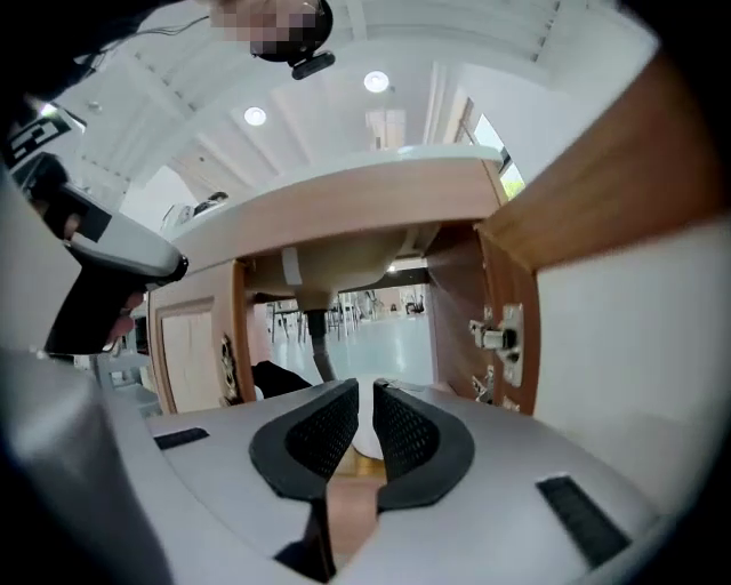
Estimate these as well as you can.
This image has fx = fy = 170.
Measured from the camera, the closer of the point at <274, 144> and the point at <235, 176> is the point at <274, 144>.
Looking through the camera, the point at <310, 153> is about 466 cm away.
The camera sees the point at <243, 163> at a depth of 432 cm.
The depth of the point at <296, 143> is 416 cm.
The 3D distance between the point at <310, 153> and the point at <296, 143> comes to 60 cm.
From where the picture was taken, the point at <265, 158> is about 439 cm away.
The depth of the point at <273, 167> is 486 cm.
